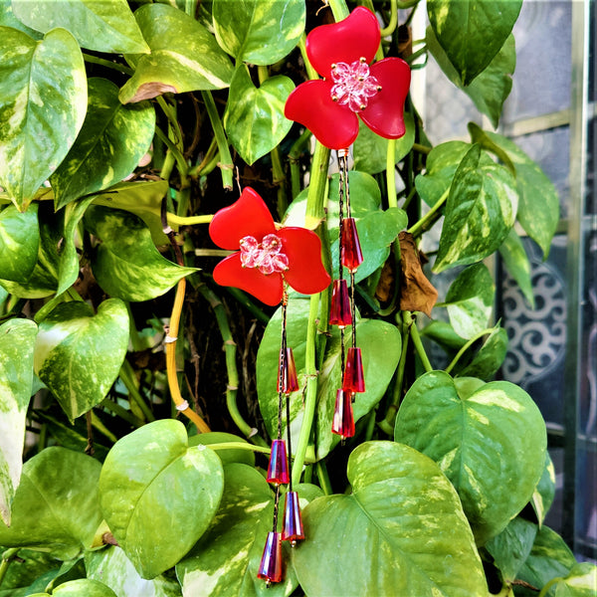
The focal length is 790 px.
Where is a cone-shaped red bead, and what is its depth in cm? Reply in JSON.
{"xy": [292, 518], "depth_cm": 21.4}
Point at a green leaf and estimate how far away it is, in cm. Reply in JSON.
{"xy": [389, 531], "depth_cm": 21.8}
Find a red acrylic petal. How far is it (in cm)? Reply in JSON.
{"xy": [388, 99], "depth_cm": 21.5}
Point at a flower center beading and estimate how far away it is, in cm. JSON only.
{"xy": [353, 85], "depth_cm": 20.9}
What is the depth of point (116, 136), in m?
0.248
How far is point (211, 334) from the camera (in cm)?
33.0
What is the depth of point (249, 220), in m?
0.211
